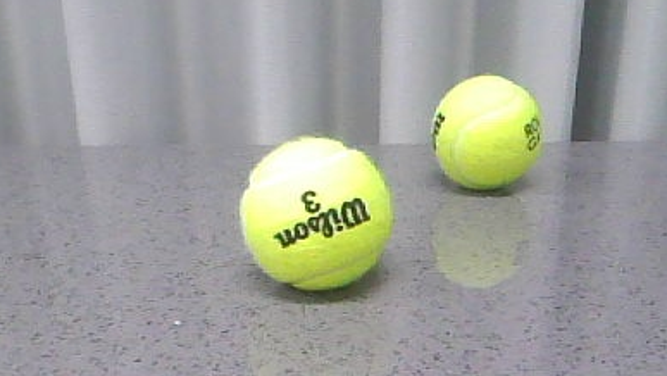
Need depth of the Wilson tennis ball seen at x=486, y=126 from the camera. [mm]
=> 497 millimeters
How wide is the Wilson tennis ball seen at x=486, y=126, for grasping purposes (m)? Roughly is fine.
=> 0.07 meters
